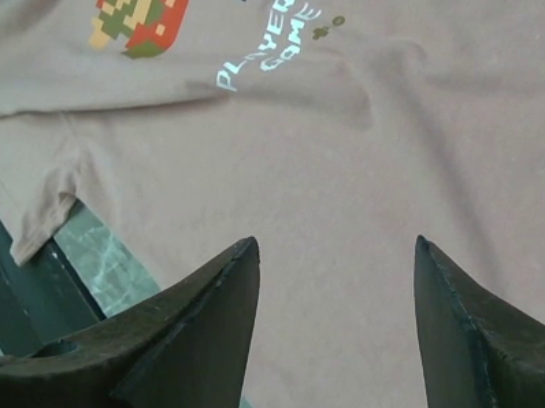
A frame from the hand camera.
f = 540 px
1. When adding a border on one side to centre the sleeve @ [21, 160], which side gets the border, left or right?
left
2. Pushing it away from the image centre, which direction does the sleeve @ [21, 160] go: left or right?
left
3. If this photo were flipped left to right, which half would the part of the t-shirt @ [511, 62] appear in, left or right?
left
